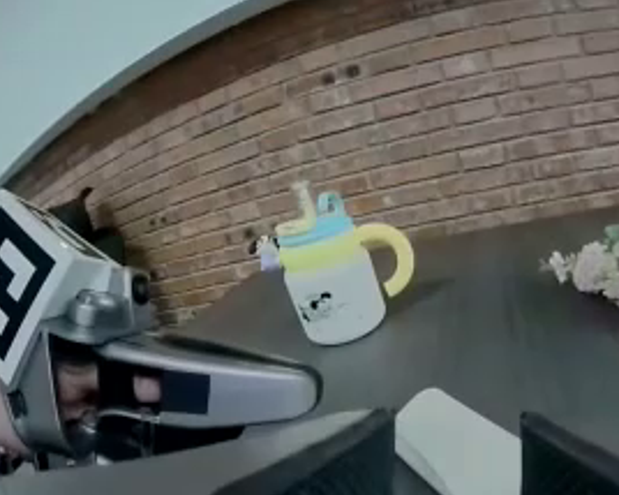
Q: What's the range from the camera to pixel x=287, y=183?
A) 1044 millimetres B) 4756 millimetres C) 2228 millimetres
A: A
Q: How far back from the lens is pixel x=352, y=329?
A) 453 millimetres B) 96 millimetres C) 209 millimetres
A: A
Q: Of pixel x=162, y=322 and pixel x=370, y=158, which is a longer way from the camera?
A) pixel x=162, y=322 B) pixel x=370, y=158
A: A
Q: Pixel x=287, y=183 from pixel x=162, y=322, distance?
A) 1659 millimetres B) 845 millimetres
A: B
Q: How much distance separates the camera from pixel x=585, y=28?
A) 574 millimetres B) 1261 millimetres
A: A
